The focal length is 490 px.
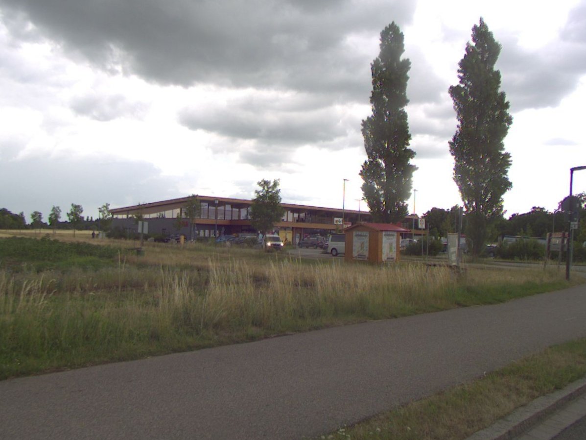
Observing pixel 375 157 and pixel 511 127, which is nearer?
pixel 511 127

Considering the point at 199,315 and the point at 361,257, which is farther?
the point at 361,257

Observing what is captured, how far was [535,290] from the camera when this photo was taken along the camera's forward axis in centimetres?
1494

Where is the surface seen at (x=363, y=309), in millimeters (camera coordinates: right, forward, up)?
(1367, 9656, -1699)

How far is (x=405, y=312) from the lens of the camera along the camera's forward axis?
9.98 metres

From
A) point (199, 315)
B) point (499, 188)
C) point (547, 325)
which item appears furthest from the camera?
point (499, 188)

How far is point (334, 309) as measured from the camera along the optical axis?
9.18 m

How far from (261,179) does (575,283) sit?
34.2 meters

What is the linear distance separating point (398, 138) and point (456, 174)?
626 centimetres

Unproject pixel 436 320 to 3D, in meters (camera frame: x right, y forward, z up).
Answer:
(2.58, 9.15, -1.77)

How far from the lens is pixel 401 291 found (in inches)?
443

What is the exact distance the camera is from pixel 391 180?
37894 mm

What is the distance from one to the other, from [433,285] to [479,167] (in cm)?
2055

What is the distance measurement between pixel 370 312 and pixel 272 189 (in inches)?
1546

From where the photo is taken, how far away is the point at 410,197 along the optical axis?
38.3 metres

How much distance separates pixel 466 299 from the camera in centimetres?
1220

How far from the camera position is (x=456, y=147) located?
109 feet

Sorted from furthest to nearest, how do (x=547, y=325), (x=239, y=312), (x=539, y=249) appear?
(x=539, y=249) > (x=547, y=325) > (x=239, y=312)

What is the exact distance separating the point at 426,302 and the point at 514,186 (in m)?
24.8

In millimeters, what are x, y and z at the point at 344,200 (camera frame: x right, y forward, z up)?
(5601, 55405, 2043)

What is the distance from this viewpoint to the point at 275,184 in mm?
48106

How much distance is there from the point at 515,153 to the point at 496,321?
84.9 ft

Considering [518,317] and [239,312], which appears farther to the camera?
[518,317]
